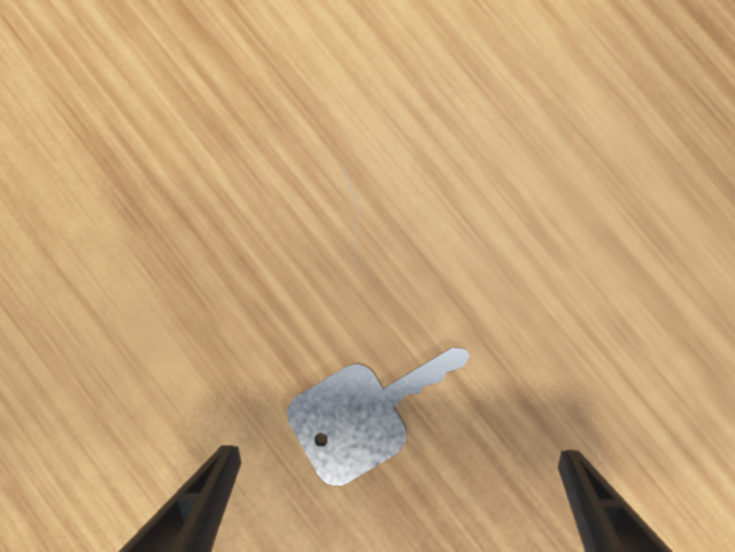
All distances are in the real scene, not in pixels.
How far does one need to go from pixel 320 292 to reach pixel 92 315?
0.069 metres

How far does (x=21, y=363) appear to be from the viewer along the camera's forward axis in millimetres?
159

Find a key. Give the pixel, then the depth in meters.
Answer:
(360, 415), 0.143 meters

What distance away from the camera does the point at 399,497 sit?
14.4cm

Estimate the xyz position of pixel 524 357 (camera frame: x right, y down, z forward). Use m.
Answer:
(0.044, 0.023, 0.142)

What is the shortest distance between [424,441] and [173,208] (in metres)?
0.100

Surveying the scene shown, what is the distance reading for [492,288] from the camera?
0.143 meters

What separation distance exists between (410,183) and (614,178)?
5.8 centimetres

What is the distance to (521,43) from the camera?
0.476 feet

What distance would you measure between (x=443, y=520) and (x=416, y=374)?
42 mm

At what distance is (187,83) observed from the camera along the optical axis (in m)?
0.156

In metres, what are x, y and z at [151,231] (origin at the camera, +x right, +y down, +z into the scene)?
(-0.064, -0.013, 0.156)

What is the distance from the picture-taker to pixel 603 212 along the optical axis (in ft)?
0.461

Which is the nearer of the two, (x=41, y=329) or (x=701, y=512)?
(x=701, y=512)

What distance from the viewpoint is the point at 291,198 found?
151mm

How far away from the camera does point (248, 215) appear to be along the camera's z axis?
15.2 cm

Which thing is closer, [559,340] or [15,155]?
[559,340]
